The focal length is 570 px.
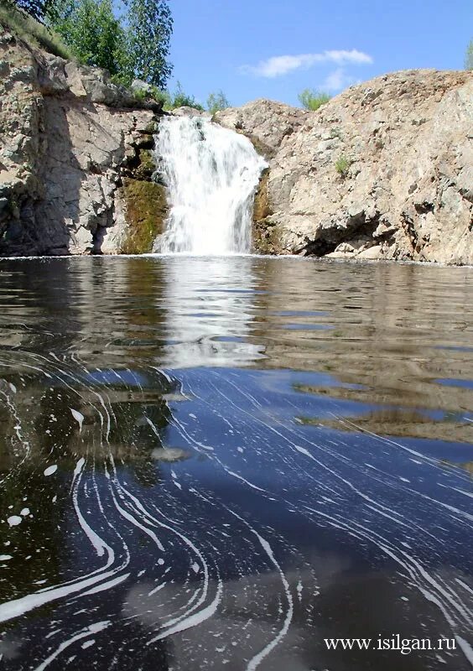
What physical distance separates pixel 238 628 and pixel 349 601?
24cm

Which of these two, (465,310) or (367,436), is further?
(465,310)

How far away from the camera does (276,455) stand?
76.8 inches

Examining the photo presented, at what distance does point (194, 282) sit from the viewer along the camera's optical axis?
30.6 ft

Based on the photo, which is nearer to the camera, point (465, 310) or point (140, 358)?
point (140, 358)

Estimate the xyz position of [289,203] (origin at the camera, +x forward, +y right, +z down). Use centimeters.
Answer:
(2270, 213, -529)

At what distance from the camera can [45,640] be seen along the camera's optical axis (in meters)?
0.99

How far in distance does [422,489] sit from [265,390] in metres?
1.16

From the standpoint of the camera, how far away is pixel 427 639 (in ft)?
3.36

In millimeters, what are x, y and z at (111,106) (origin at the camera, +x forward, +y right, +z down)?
(23562, -5179, -9504)

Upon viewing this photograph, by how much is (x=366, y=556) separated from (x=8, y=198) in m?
17.8

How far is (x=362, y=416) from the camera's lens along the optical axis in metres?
2.36

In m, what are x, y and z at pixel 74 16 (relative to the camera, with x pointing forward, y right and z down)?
(39.72, -11.38, -22.37)

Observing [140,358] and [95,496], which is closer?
[95,496]

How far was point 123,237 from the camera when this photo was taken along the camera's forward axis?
70.1 feet

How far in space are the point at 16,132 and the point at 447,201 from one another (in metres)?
13.8

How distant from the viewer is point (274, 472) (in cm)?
181

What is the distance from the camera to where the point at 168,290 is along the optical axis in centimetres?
789

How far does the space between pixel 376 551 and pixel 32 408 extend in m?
1.59

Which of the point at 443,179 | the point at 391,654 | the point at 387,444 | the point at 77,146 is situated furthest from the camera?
the point at 77,146

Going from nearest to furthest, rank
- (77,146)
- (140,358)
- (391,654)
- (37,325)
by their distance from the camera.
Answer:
(391,654) → (140,358) → (37,325) → (77,146)

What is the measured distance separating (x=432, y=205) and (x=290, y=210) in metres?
6.24

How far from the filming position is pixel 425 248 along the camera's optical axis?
1805 cm
